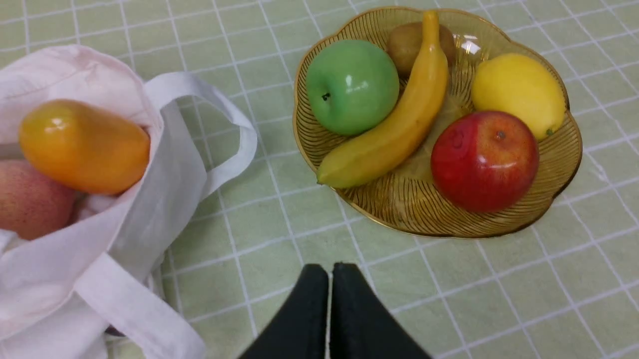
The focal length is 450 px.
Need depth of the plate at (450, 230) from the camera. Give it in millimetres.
362 mm

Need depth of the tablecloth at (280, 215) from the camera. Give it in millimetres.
378 mm

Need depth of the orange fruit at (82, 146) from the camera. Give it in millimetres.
285 mm

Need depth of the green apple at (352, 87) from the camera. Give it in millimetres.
360 mm

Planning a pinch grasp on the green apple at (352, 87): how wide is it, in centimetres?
7.8 cm

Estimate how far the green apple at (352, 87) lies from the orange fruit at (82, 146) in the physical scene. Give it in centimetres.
19.8 cm

